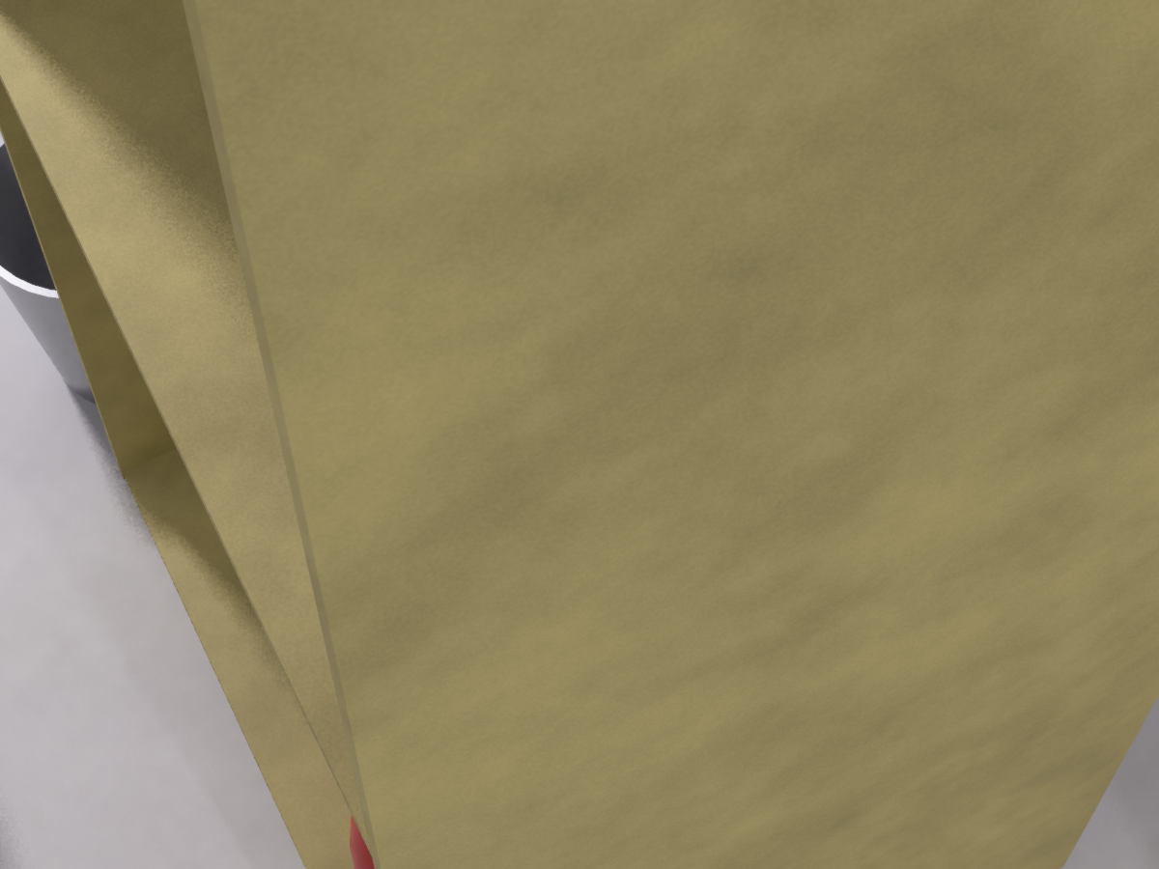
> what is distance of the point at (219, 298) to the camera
approx. 63.4 cm
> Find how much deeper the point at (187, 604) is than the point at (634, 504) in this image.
approx. 49.1 cm
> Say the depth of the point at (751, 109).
approx. 35.5 cm
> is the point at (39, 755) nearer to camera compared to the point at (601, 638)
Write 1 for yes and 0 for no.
0
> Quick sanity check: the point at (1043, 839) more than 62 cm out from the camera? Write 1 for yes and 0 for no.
1
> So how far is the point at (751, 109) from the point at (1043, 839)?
approx. 54.3 cm
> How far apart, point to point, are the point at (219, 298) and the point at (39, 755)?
approx. 34.3 cm
